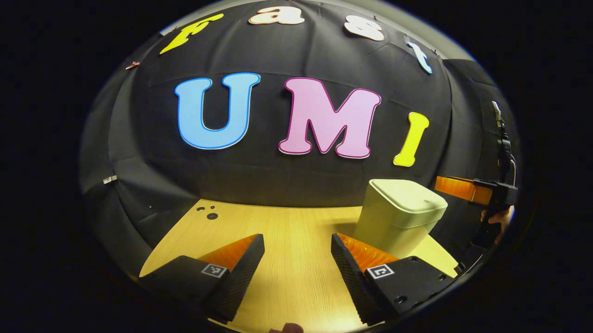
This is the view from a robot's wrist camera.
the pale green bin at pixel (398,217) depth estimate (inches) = 9.5
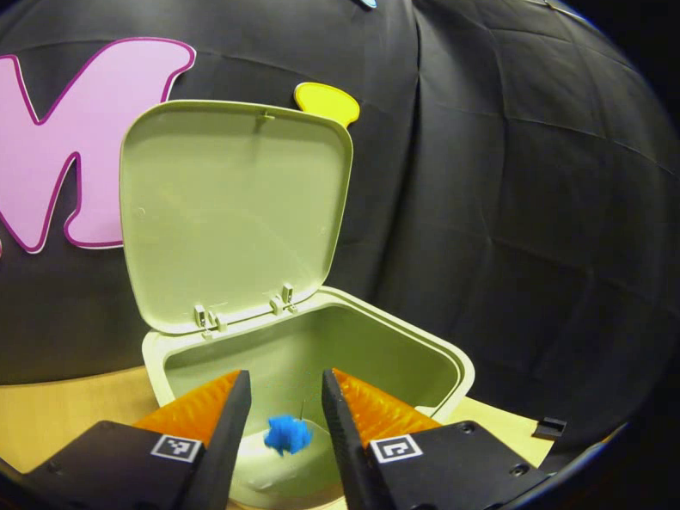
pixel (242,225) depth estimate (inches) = 7.9
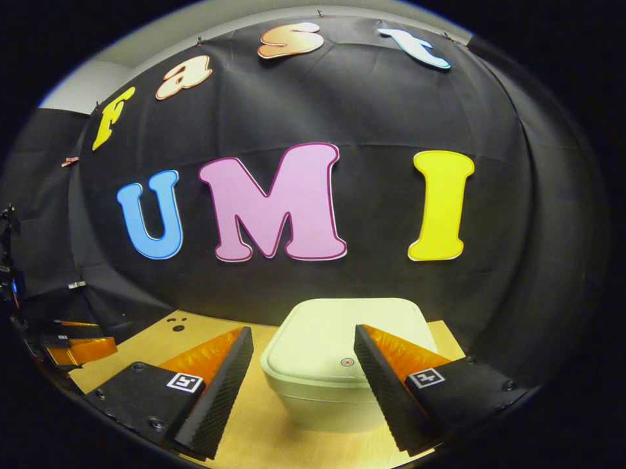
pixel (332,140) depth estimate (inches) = 16.2
